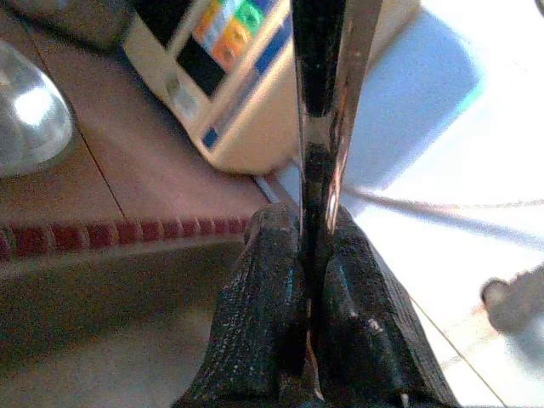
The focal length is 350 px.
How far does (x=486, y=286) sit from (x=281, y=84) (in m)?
0.287

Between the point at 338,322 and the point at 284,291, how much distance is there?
11 millimetres

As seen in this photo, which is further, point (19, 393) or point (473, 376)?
point (473, 376)

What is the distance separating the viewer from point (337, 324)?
6.0cm

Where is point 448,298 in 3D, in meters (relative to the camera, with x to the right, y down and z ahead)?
(0.191, 0.108, 0.362)

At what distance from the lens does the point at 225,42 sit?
319 mm

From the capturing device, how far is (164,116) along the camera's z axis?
392 millimetres

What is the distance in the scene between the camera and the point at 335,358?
0.202 ft

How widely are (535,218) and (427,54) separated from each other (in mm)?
211

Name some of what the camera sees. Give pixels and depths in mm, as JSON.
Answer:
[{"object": "thin shiny metal utensil", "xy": [327, 76], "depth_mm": 55}]

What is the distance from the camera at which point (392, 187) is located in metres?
0.398

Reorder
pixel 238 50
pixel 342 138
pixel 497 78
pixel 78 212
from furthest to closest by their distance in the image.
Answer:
1. pixel 497 78
2. pixel 238 50
3. pixel 78 212
4. pixel 342 138

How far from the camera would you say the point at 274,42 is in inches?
11.60

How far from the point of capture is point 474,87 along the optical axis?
365 millimetres

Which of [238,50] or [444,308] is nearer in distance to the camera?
[238,50]

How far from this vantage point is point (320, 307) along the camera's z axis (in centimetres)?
6.8

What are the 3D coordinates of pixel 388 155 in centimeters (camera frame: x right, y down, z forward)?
(14.1, -5.0, 40.3)

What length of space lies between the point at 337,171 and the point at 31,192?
21.4 centimetres
